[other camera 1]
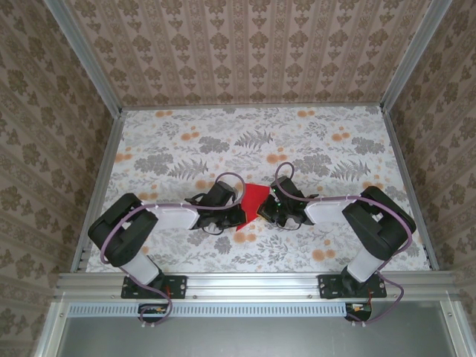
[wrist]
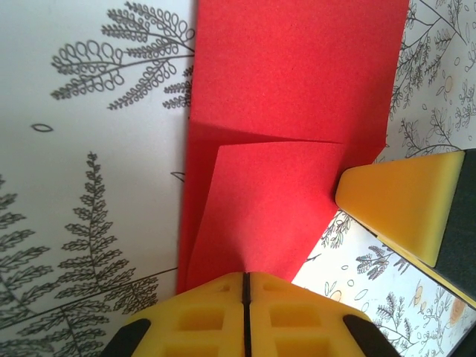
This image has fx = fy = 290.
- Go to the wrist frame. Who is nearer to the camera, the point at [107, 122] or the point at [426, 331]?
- The point at [107, 122].
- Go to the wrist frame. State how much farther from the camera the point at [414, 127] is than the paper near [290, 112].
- 53 millimetres.
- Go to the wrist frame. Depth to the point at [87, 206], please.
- 63 millimetres.
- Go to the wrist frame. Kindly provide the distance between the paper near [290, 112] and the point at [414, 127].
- 89 millimetres.
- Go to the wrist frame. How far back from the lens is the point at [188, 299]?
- 73 millimetres.
